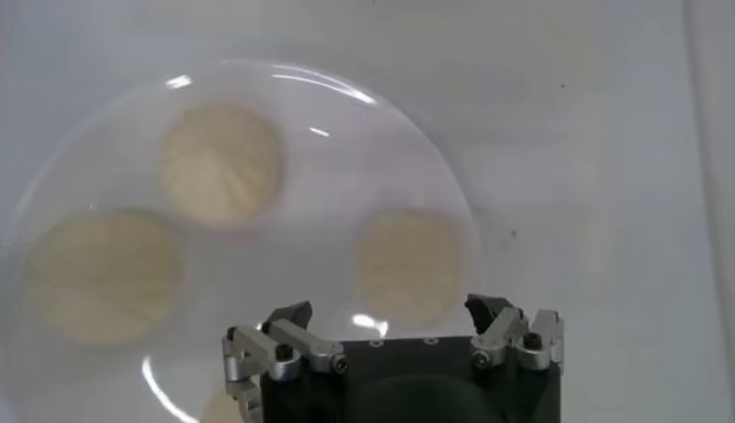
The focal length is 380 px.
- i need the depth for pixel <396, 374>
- 14.6 centimeters
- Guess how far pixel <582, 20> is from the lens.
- 37.2 centimeters
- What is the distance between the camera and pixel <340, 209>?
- 29.3 centimeters
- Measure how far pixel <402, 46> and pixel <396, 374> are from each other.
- 27.5 centimeters
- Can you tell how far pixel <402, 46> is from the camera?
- 32.5 centimeters
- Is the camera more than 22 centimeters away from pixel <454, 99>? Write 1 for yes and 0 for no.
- 1
